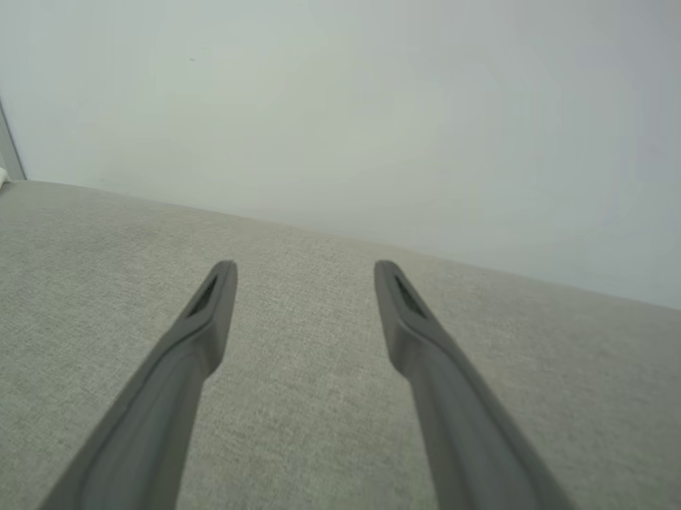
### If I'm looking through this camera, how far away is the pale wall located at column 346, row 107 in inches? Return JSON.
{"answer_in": 18.3}

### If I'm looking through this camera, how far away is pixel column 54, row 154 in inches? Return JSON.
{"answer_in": 26.7}

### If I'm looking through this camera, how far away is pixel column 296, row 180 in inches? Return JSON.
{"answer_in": 20.9}

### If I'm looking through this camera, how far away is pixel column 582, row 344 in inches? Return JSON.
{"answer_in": 9.0}

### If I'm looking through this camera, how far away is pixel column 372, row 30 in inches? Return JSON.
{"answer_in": 16.5}

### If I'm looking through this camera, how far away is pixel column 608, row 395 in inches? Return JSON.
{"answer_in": 7.5}

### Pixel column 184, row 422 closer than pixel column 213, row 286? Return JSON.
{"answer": true}

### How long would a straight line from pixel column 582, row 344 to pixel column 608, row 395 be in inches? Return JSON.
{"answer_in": 1.7}

